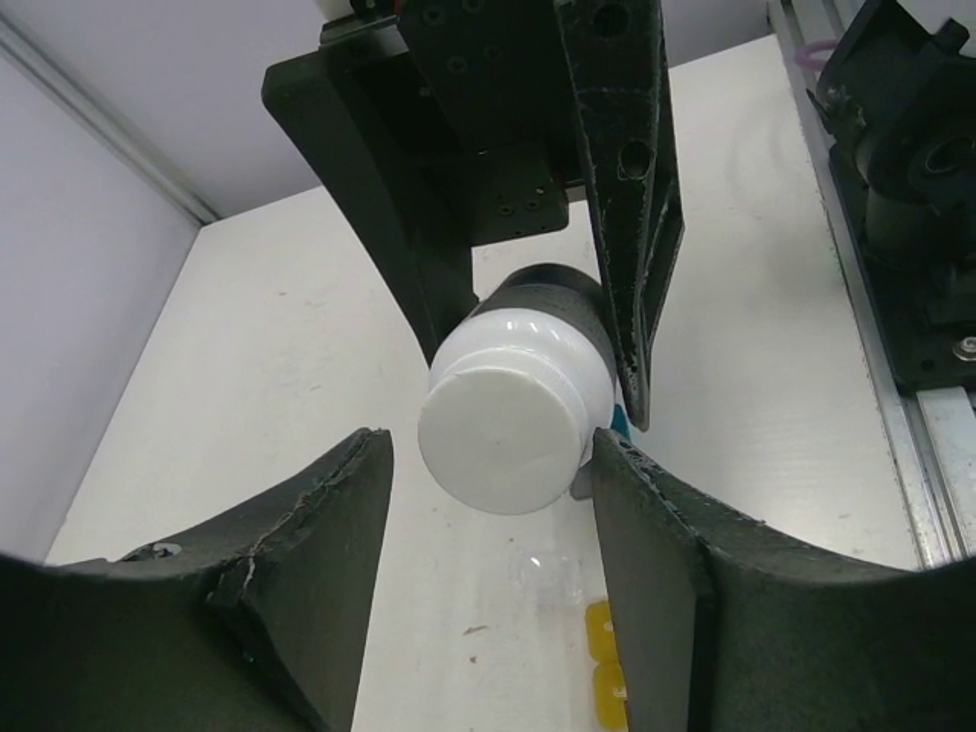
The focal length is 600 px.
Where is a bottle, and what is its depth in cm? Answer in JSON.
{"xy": [520, 395], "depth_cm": 13.2}
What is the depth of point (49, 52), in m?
0.64
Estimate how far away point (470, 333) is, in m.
0.15
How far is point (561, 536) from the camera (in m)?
0.36
